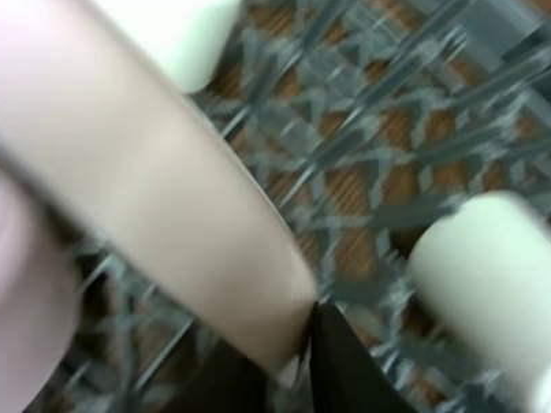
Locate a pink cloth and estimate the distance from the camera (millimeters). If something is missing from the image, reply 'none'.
none
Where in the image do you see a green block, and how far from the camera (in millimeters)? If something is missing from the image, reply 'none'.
none
